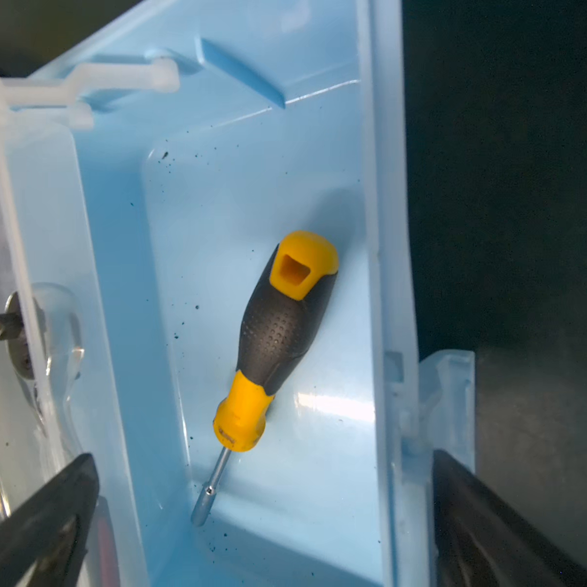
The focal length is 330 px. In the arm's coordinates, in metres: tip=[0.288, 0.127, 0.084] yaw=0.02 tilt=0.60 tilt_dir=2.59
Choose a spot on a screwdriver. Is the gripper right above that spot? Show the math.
Screwdriver: at (292, 290)
Where the gripper would land: (329, 378)
Gap right in the image ≈ -0.012 m
Gap up in the image ≈ 0.042 m
Image right, in the arm's axes = (cos(yaw), sin(yaw)) = (cos(0.02), sin(0.02)) = (1.000, 0.020)
Image up, in the arm's axes = (-sin(yaw), cos(yaw)) = (-0.020, 1.000)
Move = gap right · image right + gap up · image up = -0.012 · (1.000, 0.020) + 0.042 · (-0.020, 1.000) = (-0.013, 0.042) m
New position = tip + move = (0.288, 0.127) + (-0.013, 0.042) = (0.275, 0.169) m
Distance to move = √((-0.013)² + 0.042²) = 0.044 m
Lined up (within 0.02 m)? 0.044 ≥ 0.02, so no
